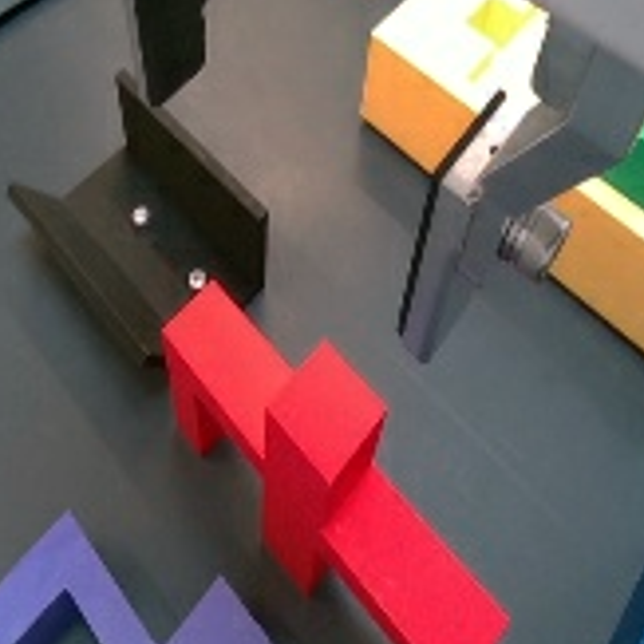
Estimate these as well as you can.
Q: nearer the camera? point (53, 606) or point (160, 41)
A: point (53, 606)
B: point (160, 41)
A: B: point (160, 41)
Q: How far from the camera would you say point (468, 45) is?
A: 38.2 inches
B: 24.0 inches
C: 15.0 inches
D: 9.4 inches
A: C: 15.0 inches
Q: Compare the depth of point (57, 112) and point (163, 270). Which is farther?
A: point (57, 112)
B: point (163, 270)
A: A: point (57, 112)
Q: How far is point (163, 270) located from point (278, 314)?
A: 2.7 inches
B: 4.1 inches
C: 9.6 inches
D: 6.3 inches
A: A: 2.7 inches
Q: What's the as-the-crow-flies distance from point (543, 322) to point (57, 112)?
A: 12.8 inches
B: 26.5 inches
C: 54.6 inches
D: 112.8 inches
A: A: 12.8 inches
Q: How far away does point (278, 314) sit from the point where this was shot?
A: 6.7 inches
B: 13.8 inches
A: B: 13.8 inches
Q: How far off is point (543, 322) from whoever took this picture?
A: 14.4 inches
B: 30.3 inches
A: A: 14.4 inches
